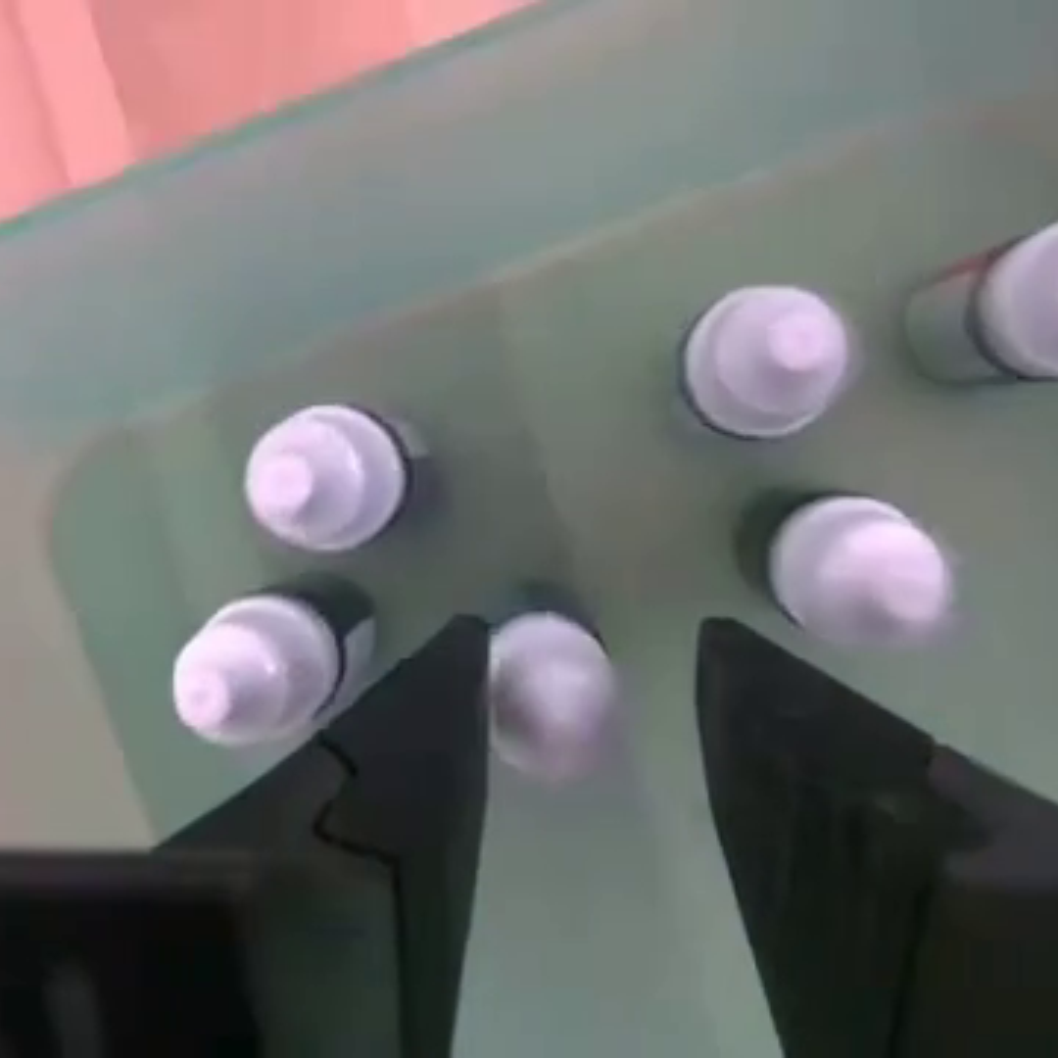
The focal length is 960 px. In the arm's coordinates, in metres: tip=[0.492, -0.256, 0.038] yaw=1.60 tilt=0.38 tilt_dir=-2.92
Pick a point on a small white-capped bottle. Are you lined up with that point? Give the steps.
Small white-capped bottle: pixel (548, 692)
Going straight down, the gripper lands at: (587, 689)
Gap right in the image ≈ -0.004 m
Gap up in the image ≈ 0.000 m
Image right, in the arm's axes = (cos(yaw), sin(yaw)) = (cos(1.60), sin(1.60)) = (-0.029, 1.000)
Image up, in the arm's axes = (-sin(yaw), cos(yaw)) = (-1.000, -0.029)
Move = gap right * image right + gap up * image up = -0.004 * (-0.029, 1.000) + 0.000 * (-1.000, -0.029) = (0.000, -0.004) m
New position = tip + move = (0.492, -0.256) + (0.000, -0.004) = (0.492, -0.260) m
Distance to move = sqrt(0.000^2 + (-0.004)^2) = 0.004 m
Lined up (within 0.02 m)? 0.004 < 0.02, so yes
